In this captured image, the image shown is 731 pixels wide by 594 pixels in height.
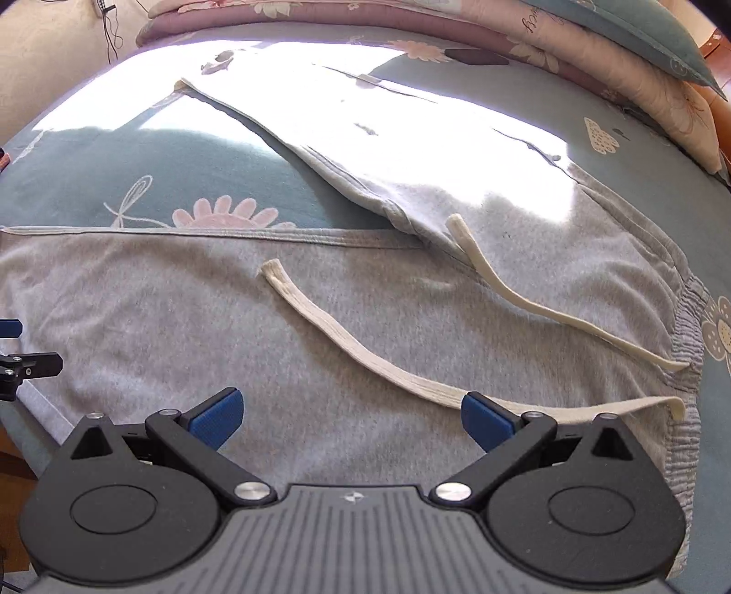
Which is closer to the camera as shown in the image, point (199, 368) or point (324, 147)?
point (199, 368)

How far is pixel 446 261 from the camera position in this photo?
0.250 metres

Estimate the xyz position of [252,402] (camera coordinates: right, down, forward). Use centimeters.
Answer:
(-6.4, 5.6, 20.2)

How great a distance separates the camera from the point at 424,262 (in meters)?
0.253

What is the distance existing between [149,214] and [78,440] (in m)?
0.296

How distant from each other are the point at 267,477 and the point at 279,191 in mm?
246

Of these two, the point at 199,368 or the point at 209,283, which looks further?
the point at 209,283

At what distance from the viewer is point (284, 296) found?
0.236m

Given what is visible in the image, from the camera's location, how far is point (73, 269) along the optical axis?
25.5 cm

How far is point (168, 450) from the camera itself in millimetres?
70

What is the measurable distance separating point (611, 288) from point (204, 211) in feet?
1.217

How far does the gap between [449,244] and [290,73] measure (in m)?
0.430

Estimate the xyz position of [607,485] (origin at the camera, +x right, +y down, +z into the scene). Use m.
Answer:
(0.051, 0.034, 0.047)

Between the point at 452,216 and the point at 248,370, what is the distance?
0.616 ft

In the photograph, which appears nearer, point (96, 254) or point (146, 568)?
point (146, 568)

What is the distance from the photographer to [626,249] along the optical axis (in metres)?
0.254

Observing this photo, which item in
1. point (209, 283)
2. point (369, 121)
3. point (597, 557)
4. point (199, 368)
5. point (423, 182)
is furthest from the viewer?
point (369, 121)

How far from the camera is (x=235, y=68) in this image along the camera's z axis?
18.81 inches

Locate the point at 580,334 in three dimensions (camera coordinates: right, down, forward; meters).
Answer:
(0.168, 0.015, 0.213)

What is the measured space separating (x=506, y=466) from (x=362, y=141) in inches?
13.92

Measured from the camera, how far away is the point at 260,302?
0.239 m

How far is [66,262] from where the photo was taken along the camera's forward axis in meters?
0.259

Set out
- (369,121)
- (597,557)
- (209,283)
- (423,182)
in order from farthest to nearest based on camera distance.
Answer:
(369,121)
(423,182)
(209,283)
(597,557)
